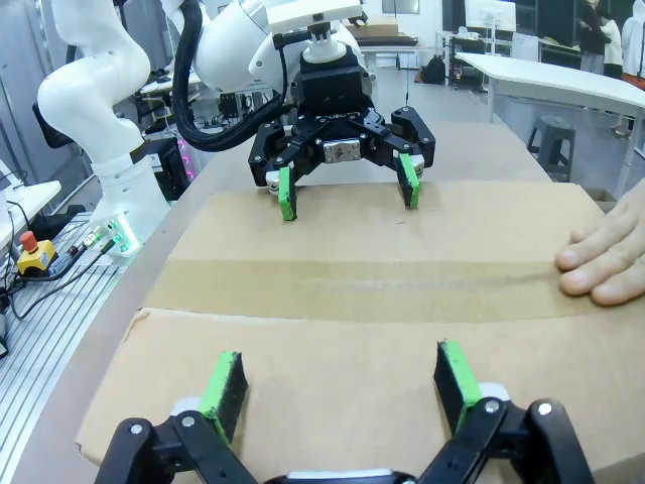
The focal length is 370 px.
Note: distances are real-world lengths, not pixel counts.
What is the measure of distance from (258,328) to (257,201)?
140mm

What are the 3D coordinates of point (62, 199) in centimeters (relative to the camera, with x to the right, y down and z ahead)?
(-274.1, -54.0, 313.1)

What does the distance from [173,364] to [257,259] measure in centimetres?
9.2

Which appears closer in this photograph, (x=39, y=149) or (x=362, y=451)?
(x=362, y=451)

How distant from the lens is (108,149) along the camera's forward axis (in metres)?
0.553

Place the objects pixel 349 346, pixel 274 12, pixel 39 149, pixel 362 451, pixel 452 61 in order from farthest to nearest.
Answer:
1. pixel 452 61
2. pixel 39 149
3. pixel 274 12
4. pixel 349 346
5. pixel 362 451

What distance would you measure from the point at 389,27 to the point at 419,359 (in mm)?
2200

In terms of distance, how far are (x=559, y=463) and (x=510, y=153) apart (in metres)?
0.619

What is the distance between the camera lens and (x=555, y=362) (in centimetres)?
15.0

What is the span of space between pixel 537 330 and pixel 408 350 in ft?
0.240

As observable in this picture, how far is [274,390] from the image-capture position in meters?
0.158

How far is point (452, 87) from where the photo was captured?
4.255 metres

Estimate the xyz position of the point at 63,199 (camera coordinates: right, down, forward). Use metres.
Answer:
(-2.729, -0.540, 3.136)

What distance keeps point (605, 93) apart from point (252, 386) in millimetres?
1644

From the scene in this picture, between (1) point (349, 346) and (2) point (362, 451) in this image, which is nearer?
(2) point (362, 451)

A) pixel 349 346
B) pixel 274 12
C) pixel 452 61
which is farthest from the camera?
pixel 452 61

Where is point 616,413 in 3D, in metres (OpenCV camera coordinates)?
(0.138, 0.077, 0.118)

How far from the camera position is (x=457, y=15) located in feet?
15.037

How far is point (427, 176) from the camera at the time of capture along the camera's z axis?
1.721 feet

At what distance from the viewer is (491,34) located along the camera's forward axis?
3840mm

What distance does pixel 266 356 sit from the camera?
0.174 m

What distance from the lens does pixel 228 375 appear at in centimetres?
13.1

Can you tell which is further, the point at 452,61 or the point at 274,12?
the point at 452,61
